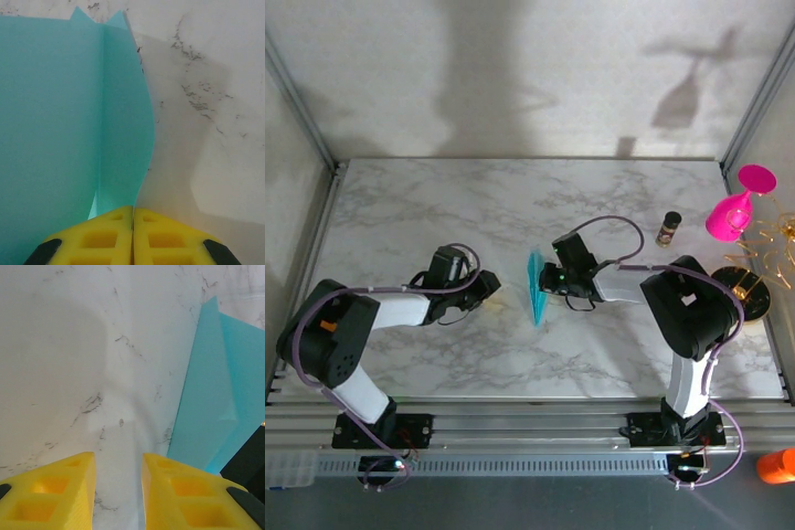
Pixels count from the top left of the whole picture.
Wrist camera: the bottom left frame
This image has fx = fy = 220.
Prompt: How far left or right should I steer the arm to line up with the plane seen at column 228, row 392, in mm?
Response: Roughly 72 mm to the right for the plane seen at column 228, row 392.

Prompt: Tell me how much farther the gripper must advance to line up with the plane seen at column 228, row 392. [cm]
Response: 5.9 cm from the fingertips.

